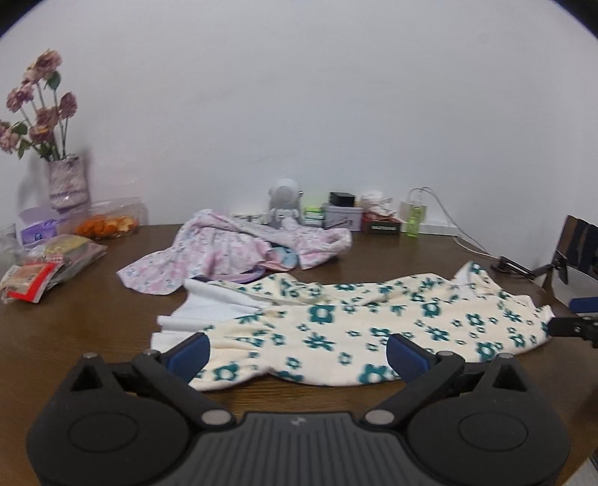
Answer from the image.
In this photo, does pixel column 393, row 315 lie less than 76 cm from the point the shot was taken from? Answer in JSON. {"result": true}
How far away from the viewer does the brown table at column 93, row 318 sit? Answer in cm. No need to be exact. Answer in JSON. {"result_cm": 31}
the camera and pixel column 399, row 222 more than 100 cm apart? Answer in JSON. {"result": false}
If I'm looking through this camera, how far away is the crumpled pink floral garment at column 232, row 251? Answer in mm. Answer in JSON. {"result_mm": 450}
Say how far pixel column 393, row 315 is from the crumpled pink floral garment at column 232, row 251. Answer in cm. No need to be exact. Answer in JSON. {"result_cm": 27}
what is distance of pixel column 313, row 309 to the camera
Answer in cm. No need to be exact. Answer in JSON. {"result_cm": 32}
